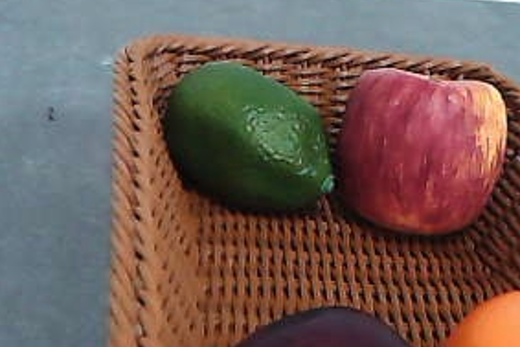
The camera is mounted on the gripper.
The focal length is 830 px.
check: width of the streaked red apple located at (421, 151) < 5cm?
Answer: no
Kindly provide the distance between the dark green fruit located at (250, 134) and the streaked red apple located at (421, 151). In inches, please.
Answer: ~2.8in
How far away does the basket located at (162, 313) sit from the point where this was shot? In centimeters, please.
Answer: 23.2cm or so.
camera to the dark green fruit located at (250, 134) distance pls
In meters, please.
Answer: It's roughly 0.349m from the lens.
